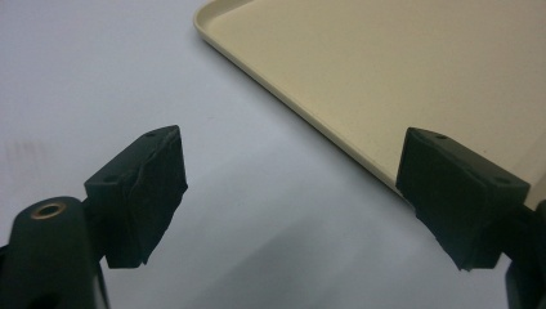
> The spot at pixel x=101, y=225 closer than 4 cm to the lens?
No
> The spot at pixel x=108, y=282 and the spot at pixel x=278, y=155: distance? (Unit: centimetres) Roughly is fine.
Roughly 10 cm
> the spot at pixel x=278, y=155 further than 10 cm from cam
Yes
